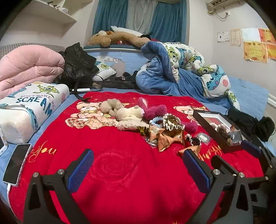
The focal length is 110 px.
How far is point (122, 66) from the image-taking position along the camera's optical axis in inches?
48.85

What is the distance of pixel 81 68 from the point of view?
0.778 metres

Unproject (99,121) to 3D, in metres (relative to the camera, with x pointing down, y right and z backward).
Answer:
(0.012, -0.147, -0.382)

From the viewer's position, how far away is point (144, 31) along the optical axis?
1.445 m

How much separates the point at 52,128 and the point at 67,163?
19.0 cm

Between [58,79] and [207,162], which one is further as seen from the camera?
[58,79]

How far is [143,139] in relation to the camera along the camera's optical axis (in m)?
0.316

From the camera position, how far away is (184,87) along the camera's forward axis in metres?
0.932

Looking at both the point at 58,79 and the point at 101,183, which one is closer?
the point at 101,183

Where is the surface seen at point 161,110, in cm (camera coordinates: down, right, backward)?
(-2.6, 8.2, -36.5)

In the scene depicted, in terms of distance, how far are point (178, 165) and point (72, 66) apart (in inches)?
39.18

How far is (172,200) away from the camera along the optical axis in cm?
14.7

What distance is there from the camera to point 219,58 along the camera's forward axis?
39.08 inches

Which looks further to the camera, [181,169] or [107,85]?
[107,85]

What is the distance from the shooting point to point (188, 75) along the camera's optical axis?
3.117 ft

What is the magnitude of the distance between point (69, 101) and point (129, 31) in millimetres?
1515

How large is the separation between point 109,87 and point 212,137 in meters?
0.953
